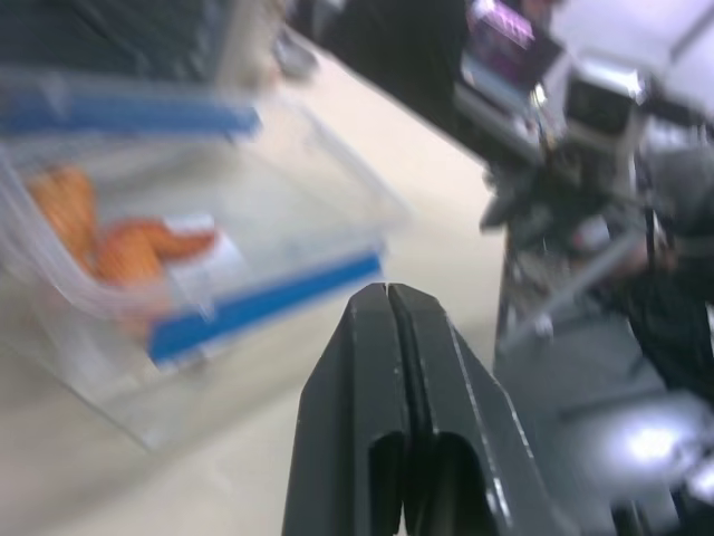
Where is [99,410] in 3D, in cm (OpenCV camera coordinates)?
(-11.4, 6.2, 19.4)

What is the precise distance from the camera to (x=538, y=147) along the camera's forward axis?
0.937 ft

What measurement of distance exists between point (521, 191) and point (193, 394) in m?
0.235

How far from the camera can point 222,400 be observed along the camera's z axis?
0.221 metres

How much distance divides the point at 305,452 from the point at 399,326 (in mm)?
25

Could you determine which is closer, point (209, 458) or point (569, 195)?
point (209, 458)

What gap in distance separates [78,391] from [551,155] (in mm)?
294

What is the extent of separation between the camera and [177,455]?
19.6cm

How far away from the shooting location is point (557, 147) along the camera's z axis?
0.280 metres

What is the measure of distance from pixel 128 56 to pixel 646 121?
1.153ft

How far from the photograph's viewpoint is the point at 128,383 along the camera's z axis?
0.207 m

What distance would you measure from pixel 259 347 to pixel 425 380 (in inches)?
7.60

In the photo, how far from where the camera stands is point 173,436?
20.0 centimetres

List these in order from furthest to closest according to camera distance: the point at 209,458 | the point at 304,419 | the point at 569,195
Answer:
the point at 569,195, the point at 209,458, the point at 304,419

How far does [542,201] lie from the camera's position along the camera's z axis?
292 mm

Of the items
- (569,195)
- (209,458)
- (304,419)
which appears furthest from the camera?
(569,195)

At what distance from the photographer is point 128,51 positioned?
323 mm

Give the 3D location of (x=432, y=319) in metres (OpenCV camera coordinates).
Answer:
(0.012, 0.008, 0.073)

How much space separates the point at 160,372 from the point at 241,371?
4.0 cm

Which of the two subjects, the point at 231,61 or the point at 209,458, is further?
the point at 231,61

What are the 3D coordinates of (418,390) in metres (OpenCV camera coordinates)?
(0.009, 0.017, 0.062)

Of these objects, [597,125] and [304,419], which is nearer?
[304,419]

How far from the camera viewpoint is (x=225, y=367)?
232mm
